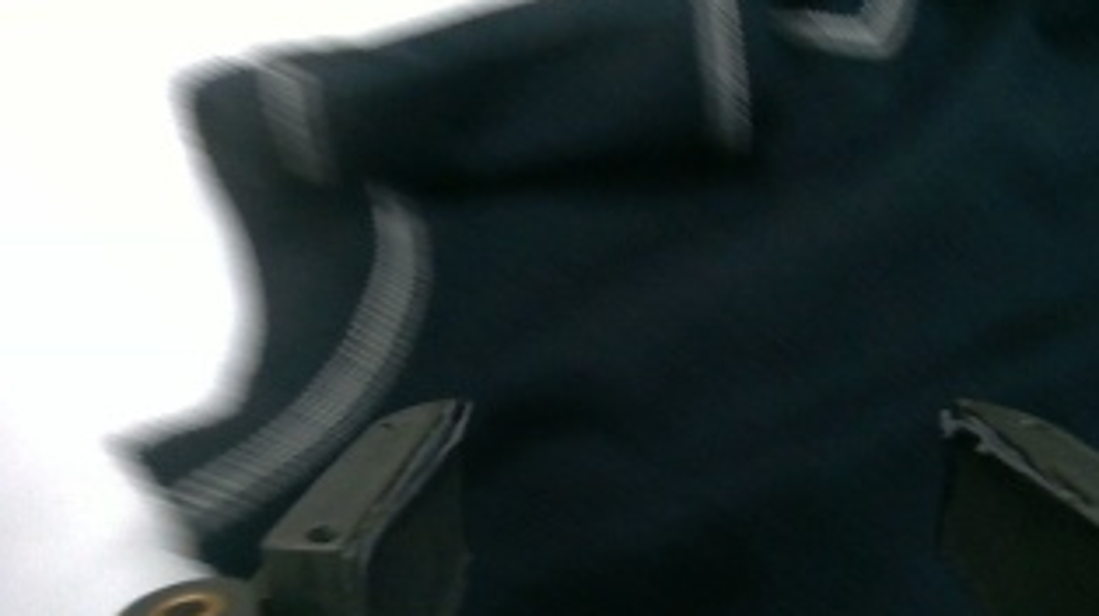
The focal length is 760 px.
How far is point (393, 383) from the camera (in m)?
0.18
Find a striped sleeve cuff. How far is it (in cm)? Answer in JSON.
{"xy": [355, 355], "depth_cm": 18.3}
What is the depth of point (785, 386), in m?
0.18
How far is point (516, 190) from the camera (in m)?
0.21
